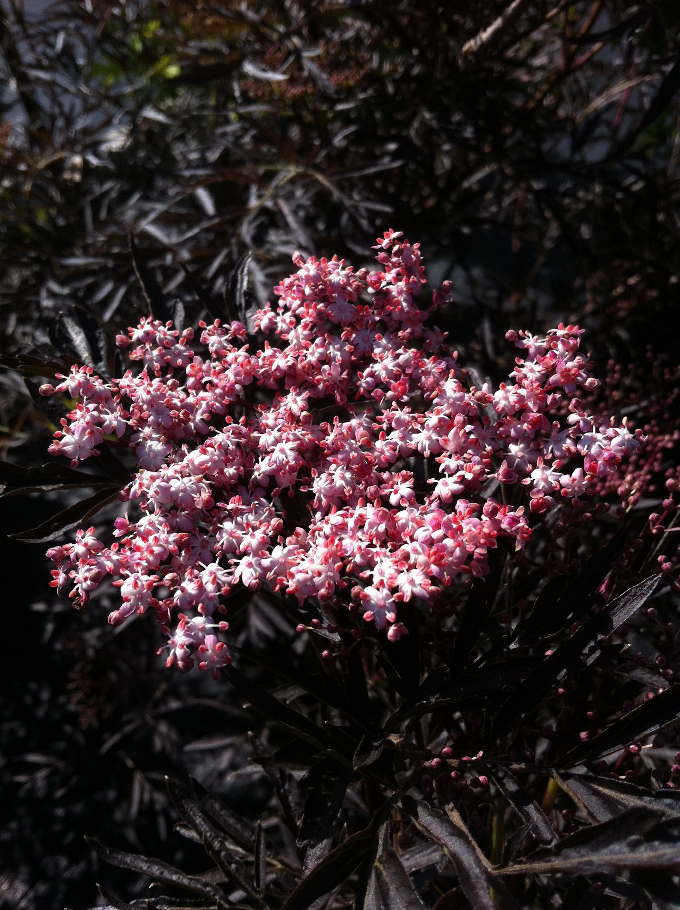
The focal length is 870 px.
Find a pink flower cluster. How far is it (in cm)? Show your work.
Pixel: (324, 471)
Edges: (51, 549), (624, 426)
Size in pixels = sqrt((624 - 51)^2 + (549 - 426)^2) = 586 px
Actual size: about 15.5 cm
Depth = focal length * actual size / size in pixels = 870 * 15.5 / 586 = 23.0 cm
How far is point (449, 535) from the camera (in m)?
0.206
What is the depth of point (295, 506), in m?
0.240
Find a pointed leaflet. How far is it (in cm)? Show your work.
Pixel: (571, 655)
Edges: (494, 728), (658, 575)
Size in pixels = sqrt((658 - 494)^2 + (728 - 575)^2) = 224 px
Actual size: about 5.6 cm
Depth = focal length * actual size / size in pixels = 870 * 5.6 / 224 = 21.8 cm
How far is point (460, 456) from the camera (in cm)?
22.6
